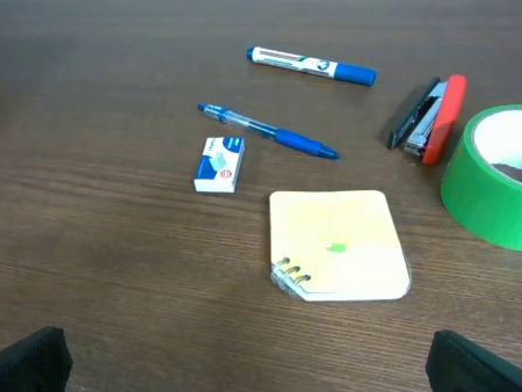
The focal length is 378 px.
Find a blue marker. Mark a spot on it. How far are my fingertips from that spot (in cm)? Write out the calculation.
Where the fingertips would meet: pixel (249, 345), depth ≈ 9.5 cm
Blue marker: pixel (311, 65), depth ≈ 38.5 cm
Forward = object depth − fingertip depth = 38.5 − 9.5 = 29.0 cm
Right of the fingertips ≈ 6.4 cm
Down from the fingertips ≈ -18.0 cm
Total distance = √(forward² + right² + down²) = √(29.0² + 6.4² + (-18.0)²) = 34.7 cm
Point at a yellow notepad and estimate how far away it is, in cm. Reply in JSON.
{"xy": [340, 245], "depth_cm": 23.9}
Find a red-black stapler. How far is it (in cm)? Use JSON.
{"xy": [427, 116], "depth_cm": 30.7}
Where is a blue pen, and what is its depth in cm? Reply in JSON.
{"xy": [267, 130], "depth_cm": 33.0}
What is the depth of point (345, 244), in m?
0.240
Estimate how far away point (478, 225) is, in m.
0.246
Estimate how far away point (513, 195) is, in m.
0.216
